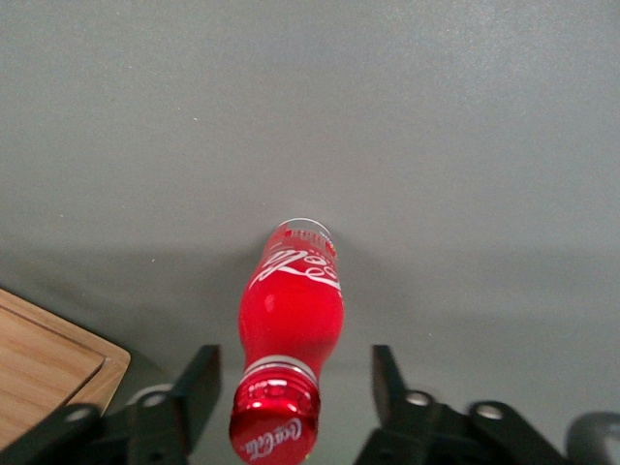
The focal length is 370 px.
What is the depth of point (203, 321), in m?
0.304
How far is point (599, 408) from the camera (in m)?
0.333
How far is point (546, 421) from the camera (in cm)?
33.5
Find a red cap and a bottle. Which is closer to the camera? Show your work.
Red cap: at (274, 417), depth ≈ 11.0 cm
Bottle: at (292, 312), depth ≈ 14.8 cm
Compare the depths: 11.0 < 14.8
Closer to the camera: red cap
